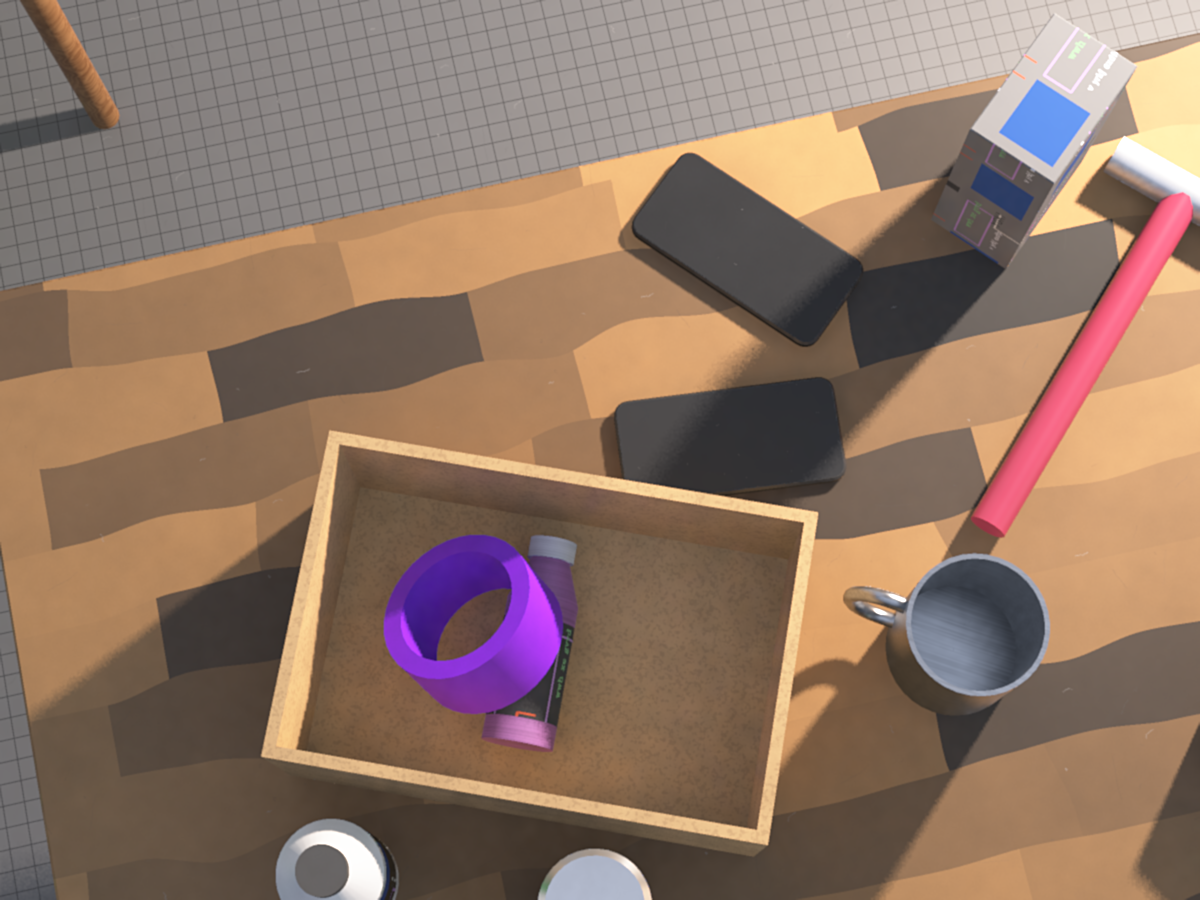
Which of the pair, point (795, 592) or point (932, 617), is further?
point (932, 617)

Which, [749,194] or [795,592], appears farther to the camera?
[749,194]

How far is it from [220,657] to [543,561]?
22.1 cm

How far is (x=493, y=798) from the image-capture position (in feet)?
4.123

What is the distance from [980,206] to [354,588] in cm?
47.7

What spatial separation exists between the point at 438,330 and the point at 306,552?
0.223m

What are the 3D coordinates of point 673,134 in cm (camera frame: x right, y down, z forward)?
(7.3, -31.2, 211.7)

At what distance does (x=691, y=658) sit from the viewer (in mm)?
1383

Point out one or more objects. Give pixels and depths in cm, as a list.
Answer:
- box [1031, 139]: 130.0 cm

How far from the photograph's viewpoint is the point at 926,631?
4.547ft

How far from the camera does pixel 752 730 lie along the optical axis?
1.372 m

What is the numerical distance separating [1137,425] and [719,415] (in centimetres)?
27.9

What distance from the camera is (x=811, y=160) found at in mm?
1468

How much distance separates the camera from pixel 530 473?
129.3 cm

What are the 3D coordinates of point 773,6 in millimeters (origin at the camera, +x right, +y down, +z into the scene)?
(174, -446, 2150)

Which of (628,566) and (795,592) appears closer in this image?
(795,592)

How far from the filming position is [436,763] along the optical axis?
136.7 cm

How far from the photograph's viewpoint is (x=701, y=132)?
6.946 feet
